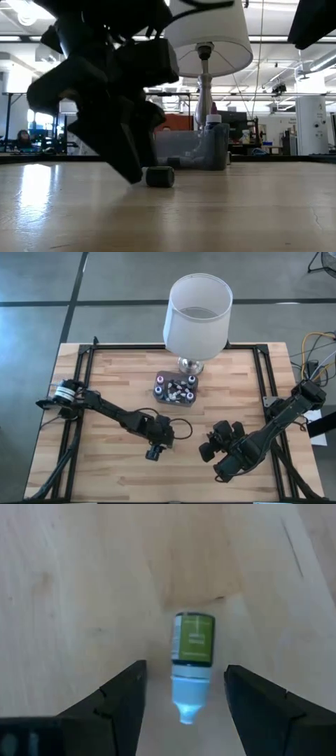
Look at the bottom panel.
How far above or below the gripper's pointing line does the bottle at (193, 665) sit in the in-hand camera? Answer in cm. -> Up by 0.6 centimetres
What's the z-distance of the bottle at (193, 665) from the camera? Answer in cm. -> Around 10.4 centimetres
